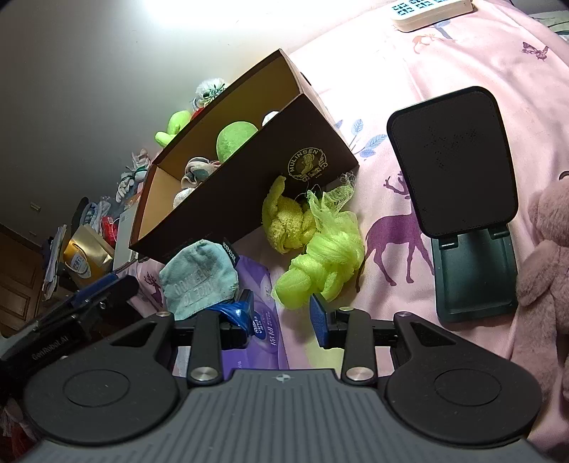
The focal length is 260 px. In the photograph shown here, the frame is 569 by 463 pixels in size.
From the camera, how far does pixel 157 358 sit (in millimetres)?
61

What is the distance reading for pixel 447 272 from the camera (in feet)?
0.596

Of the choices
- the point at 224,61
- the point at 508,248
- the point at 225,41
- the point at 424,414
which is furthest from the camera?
the point at 224,61

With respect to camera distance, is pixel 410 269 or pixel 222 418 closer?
pixel 222 418

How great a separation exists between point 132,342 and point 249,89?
0.421m

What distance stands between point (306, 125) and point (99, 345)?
0.241 meters

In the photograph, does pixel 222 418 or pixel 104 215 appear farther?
pixel 104 215

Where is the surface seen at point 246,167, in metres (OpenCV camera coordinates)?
(-0.038, -0.065, 0.262)

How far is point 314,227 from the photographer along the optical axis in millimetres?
276

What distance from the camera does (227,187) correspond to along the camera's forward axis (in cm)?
27.6

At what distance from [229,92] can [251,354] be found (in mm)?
388

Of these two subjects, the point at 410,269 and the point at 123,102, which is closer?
the point at 410,269

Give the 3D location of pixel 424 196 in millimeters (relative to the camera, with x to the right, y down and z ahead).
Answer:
(85, -22, 145)

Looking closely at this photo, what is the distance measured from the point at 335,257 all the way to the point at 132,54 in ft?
2.579

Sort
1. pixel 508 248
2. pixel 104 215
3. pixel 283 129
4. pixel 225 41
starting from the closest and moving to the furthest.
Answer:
pixel 508 248
pixel 283 129
pixel 225 41
pixel 104 215

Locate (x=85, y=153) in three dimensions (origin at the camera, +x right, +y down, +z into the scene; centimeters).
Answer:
(-83.8, -33.1, 85.2)

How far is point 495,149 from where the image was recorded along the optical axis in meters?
0.108

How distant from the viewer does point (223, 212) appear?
0.310m

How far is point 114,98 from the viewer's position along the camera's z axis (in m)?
0.663

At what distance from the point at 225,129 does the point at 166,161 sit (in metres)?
0.164

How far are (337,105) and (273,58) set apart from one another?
0.415 feet

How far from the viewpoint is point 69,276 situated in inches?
32.63

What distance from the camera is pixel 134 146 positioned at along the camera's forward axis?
852mm
